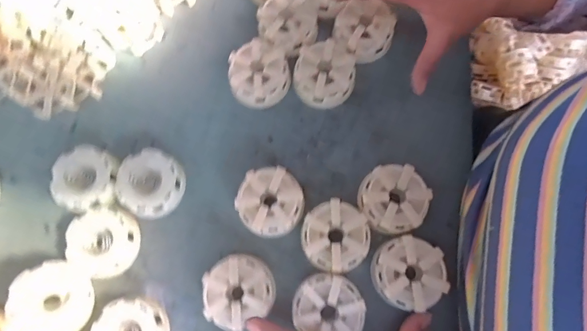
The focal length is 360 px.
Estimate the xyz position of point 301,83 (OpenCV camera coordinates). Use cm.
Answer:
(0.8, -8.7, 37.9)

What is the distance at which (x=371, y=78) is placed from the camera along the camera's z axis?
40.2 centimetres

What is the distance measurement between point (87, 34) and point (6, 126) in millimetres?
137

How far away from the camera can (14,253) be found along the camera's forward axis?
1.229 feet

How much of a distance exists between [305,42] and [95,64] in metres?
0.235

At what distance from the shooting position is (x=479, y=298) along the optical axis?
0.302m

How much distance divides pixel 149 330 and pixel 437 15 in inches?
15.82

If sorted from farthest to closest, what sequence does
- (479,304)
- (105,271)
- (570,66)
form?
1. (570,66)
2. (105,271)
3. (479,304)

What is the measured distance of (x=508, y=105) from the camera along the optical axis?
738mm

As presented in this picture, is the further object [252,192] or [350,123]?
[350,123]

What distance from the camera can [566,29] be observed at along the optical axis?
1.199 feet

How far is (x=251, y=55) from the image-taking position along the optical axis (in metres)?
0.383

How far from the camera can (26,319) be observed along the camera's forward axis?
1.041ft

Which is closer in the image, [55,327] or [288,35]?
[55,327]

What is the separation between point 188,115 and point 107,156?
3.68 inches

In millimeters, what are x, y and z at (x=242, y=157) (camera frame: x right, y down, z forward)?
(-56, -9, 394)

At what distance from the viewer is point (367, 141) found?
0.391m

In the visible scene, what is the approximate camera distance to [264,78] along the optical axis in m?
0.381

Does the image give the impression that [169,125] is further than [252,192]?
Yes

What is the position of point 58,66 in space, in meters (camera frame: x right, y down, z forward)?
(-0.259, -0.109, 0.396)

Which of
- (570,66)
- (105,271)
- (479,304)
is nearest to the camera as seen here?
(479,304)

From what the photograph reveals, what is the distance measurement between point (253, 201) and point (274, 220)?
0.027m

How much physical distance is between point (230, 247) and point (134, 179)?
4.72 inches
